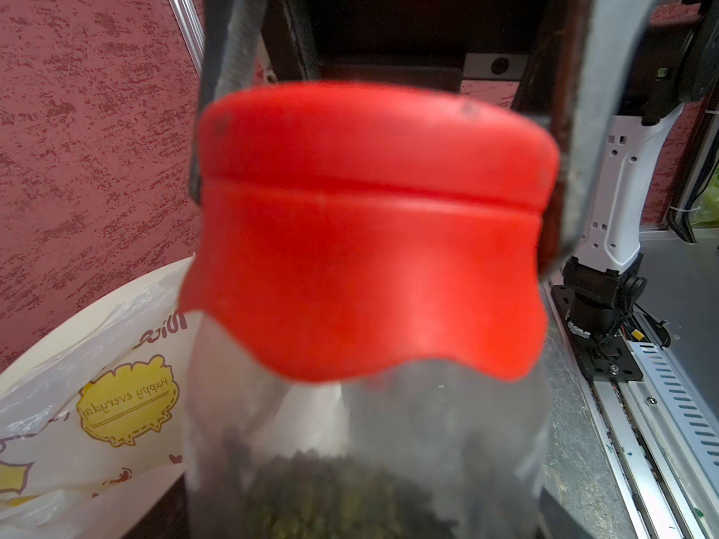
Input: From where this photo was taken, how far away is the spot at (16,169)? A rough figure will do.
Output: Looking through the camera, the spot at (16,169) is about 40 cm away.
Input: quick check: the spot at (683,218) or the spot at (187,332) closer to cam?
Output: Of the spot at (683,218) and the spot at (187,332), the camera is closer to the spot at (187,332).
Input: Depth of the spot at (672,341) from the viewer? A rough figure will do.
Output: The camera is separated from the spot at (672,341) by 49 cm.
Input: From the camera, how far is the spot at (28,498)? A rough figure will do.
Output: From the viewpoint of this photo, the spot at (28,498) is 18 cm away.
Input: What depth would a depth sensor at the camera report for the spot at (707,62)? A rough figure will do.
Output: By my estimate, the spot at (707,62) is 25 cm from the camera.
Input: How distant is the spot at (28,498) from the spot at (187,332)? A rough figure will do.
Output: distance from the spot at (187,332) to the spot at (28,498) is roughly 18 cm
Input: Camera distance of the spot at (19,26)? A rough figure will do.
Output: Relative to the camera, the spot at (19,26) sits at a depth of 40 cm.
Input: How far is it from the spot at (672,341) over to the spot at (19,26)? A rough figure will do.
Output: The real-world distance between the spot at (672,341) and the spot at (19,26) is approximately 105 cm.
